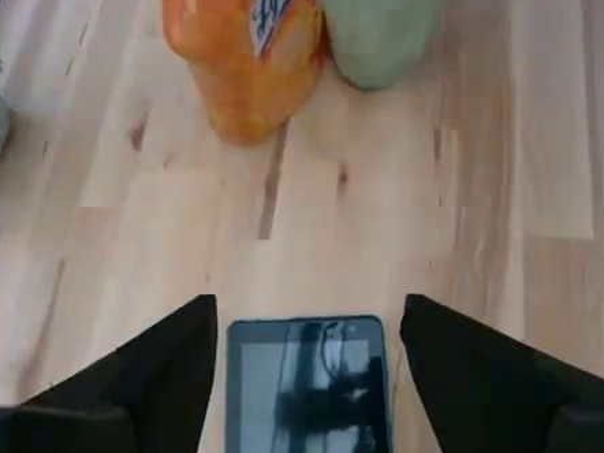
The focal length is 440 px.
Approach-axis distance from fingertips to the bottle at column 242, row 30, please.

Around 8.4 in.

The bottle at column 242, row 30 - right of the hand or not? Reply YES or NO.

NO.

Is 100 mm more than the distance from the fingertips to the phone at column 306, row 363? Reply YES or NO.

NO.

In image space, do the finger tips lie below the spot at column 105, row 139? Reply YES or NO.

YES.

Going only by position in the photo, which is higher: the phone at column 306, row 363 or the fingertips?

The fingertips.

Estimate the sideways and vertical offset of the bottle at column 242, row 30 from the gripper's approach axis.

Left by 1.3 in / up by 3.3 in.

